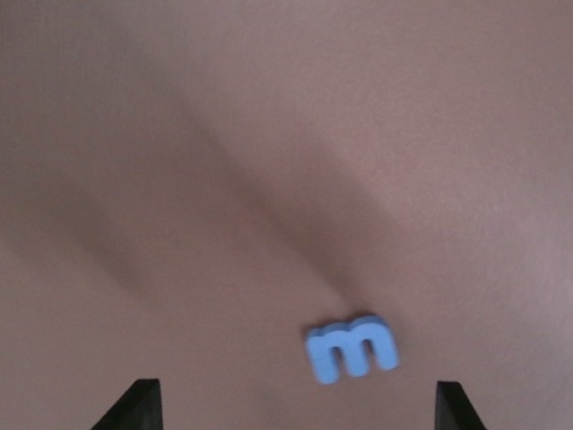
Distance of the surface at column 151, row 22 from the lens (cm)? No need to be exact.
Approx. 19 cm
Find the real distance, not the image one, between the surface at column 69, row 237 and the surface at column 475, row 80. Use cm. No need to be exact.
Approx. 18 cm
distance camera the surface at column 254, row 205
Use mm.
Approx. 199 mm
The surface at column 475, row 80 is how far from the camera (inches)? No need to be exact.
Approx. 7 in
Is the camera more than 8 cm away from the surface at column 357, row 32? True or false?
True
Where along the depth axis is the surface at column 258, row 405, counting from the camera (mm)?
Approx. 219 mm
